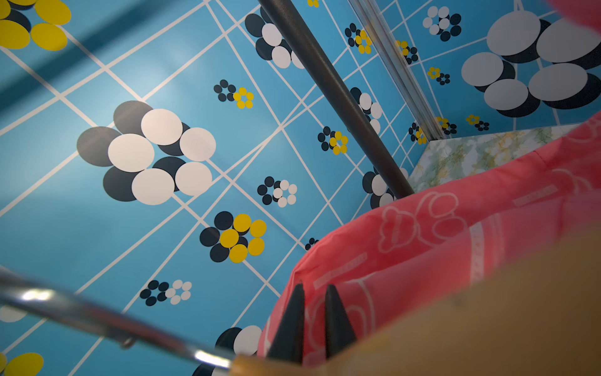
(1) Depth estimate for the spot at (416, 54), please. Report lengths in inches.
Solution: roughly 21.9 inches
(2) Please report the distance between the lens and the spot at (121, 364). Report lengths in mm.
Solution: roughly 341 millimeters
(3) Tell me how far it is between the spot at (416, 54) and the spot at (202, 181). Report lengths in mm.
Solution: roughly 597 millimeters
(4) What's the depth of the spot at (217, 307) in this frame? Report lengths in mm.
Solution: roughly 407 millimeters
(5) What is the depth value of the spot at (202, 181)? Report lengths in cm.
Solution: roughly 38.3 centimeters
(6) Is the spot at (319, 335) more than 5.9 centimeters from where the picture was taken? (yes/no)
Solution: yes
